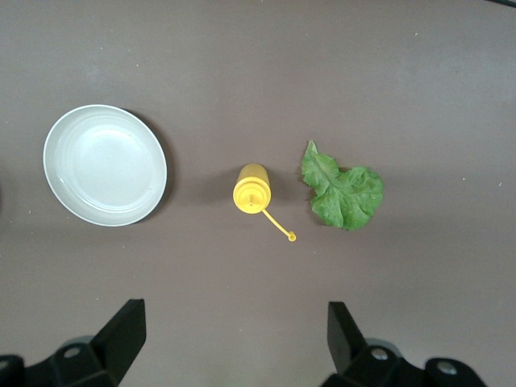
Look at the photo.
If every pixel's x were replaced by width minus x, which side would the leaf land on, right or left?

left

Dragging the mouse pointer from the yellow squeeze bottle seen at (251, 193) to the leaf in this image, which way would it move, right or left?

right

